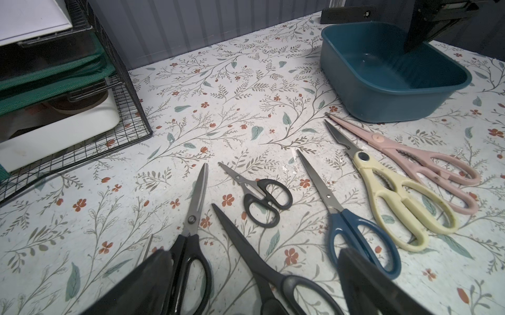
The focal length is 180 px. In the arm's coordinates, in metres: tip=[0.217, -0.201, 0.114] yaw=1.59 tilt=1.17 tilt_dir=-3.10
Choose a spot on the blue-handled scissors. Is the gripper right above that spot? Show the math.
Blue-handled scissors: pixel (346, 222)
Going straight down, the gripper lands at: (258, 283)
Gap right in the image ≈ 0.100 m
Gap up in the image ≈ 0.052 m
Image right, in the arm's axes = (cos(yaw), sin(yaw)) = (cos(1.59), sin(1.59)) = (-0.019, 1.000)
Image up, in the arm's axes = (-sin(yaw), cos(yaw)) = (-1.000, -0.019)
Move = gap right · image right + gap up · image up = 0.100 · (-0.019, 1.000) + 0.052 · (-1.000, -0.019) = (-0.054, 0.099) m
Target = tip + move = (0.217, -0.201) + (-0.054, 0.099) = (0.163, -0.102) m
Length of the move = √((-0.054)² + 0.099²) = 0.113 m
Lined up (within 0.02 m)? 0.113 ≥ 0.02, so no
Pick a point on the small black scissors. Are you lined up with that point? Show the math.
Small black scissors: pixel (260, 185)
Going straight down, the gripper lands at: (258, 283)
Gap right in the image ≈ 0.006 m
Gap up in the image ≈ 0.101 m
Image right, in the arm's axes = (cos(yaw), sin(yaw)) = (cos(1.59), sin(1.59)) = (-0.019, 1.000)
Image up, in the arm's axes = (-sin(yaw), cos(yaw)) = (-1.000, -0.019)
Move = gap right · image right + gap up · image up = 0.006 · (-0.019, 1.000) + 0.101 · (-1.000, -0.019) = (-0.101, 0.004) m
Target = tip + move = (0.217, -0.201) + (-0.101, 0.004) = (0.116, -0.197) m
Length of the move = √((-0.101)² + 0.004²) = 0.101 m
Lined up (within 0.02 m)? 0.101 ≥ 0.02, so no
